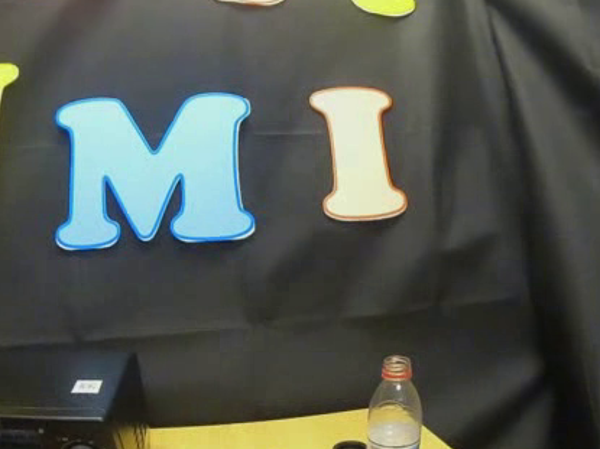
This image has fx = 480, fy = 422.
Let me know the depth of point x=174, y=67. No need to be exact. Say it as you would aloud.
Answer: Seventy-nine centimetres.
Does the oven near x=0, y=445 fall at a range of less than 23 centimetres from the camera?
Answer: No.
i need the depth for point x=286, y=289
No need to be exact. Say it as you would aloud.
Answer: Seventy-nine centimetres.
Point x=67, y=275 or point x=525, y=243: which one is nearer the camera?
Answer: Point x=67, y=275.
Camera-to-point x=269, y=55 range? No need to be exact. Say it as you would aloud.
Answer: Eighty-four centimetres.
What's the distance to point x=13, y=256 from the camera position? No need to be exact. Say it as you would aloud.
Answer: Sixty-nine centimetres.
